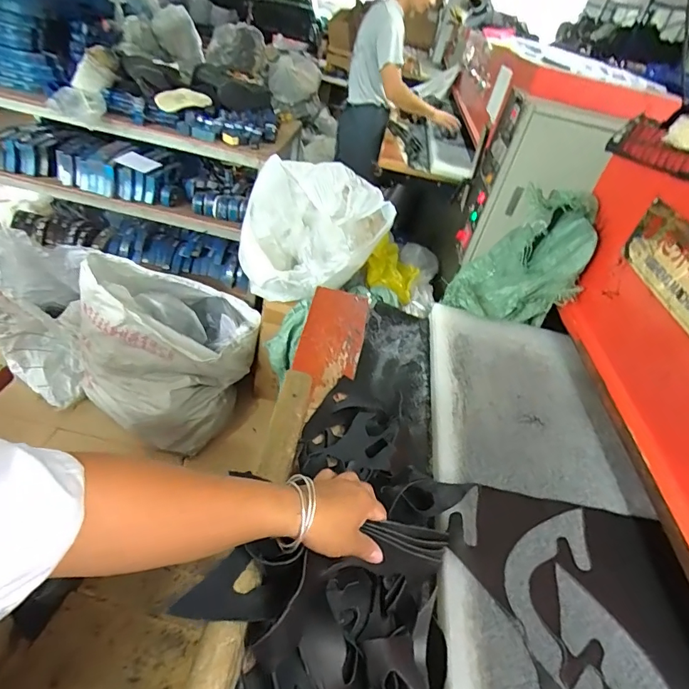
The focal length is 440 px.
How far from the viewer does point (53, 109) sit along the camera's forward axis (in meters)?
1.168

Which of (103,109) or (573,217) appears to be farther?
(103,109)

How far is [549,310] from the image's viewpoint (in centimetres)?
90.8

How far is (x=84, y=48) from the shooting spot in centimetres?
113.3

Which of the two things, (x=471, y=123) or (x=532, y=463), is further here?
(x=471, y=123)

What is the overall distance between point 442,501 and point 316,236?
3.318ft

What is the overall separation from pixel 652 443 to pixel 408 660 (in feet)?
1.434

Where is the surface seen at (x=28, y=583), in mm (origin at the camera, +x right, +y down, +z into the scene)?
(-189, 143, 266)

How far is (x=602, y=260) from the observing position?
83.0 centimetres

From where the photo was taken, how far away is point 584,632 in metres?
0.473

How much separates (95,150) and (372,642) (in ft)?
5.009

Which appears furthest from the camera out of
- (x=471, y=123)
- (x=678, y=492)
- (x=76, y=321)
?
(x=471, y=123)

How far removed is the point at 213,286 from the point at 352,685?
59.16 inches

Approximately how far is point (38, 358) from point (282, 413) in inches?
56.13

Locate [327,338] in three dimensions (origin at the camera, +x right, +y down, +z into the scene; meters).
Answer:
(-0.030, -0.011, 0.785)

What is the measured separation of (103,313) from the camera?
142.7cm

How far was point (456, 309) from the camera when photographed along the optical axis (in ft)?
2.995

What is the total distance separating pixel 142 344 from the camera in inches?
58.26

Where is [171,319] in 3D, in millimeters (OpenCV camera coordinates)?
(-619, -88, 1590)

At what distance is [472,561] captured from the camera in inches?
19.97

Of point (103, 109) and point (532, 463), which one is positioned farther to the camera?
point (103, 109)

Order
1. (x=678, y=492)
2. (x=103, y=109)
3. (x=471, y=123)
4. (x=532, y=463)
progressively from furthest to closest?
1. (x=471, y=123)
2. (x=103, y=109)
3. (x=532, y=463)
4. (x=678, y=492)

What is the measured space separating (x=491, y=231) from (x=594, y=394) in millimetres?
857
